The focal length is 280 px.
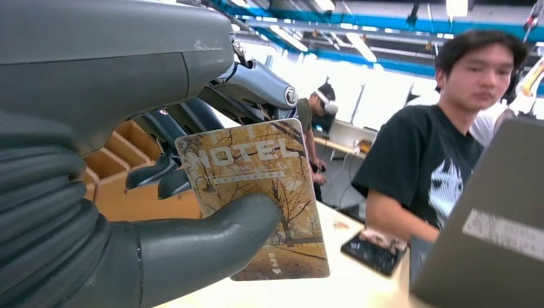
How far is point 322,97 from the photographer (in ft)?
7.019

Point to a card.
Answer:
(294,186)
